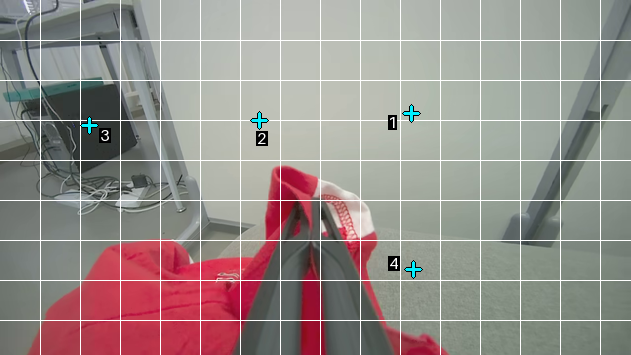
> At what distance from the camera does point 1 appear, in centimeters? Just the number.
54.9
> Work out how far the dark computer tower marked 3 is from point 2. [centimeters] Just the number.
147.8
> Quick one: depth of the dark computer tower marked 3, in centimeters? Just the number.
142.3
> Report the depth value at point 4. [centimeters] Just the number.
28.8
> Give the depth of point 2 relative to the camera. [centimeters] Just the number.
65.1
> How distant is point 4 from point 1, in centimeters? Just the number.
38.8
